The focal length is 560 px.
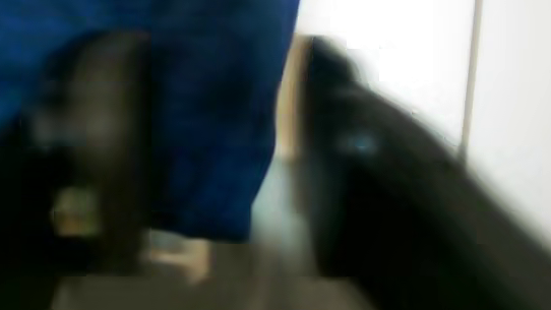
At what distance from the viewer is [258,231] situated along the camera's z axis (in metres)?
0.137

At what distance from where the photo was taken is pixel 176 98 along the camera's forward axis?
0.105m

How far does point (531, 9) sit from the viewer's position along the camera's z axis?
0.124 m

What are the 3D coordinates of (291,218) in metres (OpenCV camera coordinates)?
(0.003, 0.015, 0.136)

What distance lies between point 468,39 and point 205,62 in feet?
0.194

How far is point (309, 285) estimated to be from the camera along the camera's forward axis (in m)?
0.140

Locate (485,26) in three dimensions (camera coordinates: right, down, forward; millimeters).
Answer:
(45, -28, 125)

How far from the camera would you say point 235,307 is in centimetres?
14.2

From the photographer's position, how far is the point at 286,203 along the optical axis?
13.5 centimetres

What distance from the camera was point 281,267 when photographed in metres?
0.139

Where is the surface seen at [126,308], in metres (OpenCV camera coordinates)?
(-0.038, 0.039, 0.141)

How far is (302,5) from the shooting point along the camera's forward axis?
0.124 metres

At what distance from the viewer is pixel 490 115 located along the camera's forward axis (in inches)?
5.09
